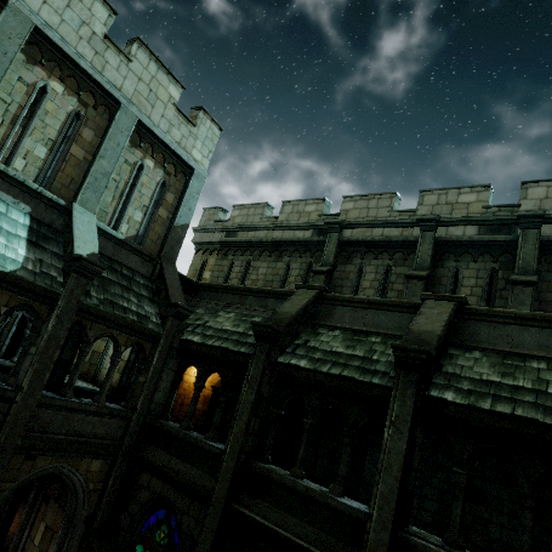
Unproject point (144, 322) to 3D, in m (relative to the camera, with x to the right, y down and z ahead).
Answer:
(-3.73, 1.32, 10.75)

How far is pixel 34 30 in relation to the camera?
9276mm

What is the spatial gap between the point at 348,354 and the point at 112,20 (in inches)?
439

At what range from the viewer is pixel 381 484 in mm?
7018

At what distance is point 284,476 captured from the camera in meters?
8.32

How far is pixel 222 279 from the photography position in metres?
18.2

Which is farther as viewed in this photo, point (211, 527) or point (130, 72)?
point (130, 72)

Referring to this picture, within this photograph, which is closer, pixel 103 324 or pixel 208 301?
pixel 103 324

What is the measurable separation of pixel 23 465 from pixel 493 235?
1421cm

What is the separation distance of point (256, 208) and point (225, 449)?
1217 centimetres

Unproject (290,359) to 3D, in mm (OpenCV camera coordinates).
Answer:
(339, 2072, 9519)

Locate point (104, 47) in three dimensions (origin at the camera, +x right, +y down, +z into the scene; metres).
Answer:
(-4.76, -6.30, 10.68)

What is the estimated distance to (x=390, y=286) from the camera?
1378 cm

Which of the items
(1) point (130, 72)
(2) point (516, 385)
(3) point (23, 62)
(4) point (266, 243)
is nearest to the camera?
(2) point (516, 385)

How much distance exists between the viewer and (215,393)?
14.9 metres

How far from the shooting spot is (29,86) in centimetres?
934

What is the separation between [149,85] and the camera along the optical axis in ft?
39.1

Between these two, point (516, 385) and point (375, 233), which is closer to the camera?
point (516, 385)

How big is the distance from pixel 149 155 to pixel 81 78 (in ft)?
9.01

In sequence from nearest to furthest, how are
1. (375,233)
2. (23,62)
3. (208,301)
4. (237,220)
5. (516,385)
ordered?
(516,385) < (23,62) < (208,301) < (375,233) < (237,220)

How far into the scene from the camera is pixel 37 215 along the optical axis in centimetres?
952

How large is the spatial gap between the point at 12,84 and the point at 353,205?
1163cm

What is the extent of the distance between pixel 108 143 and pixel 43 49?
2558mm
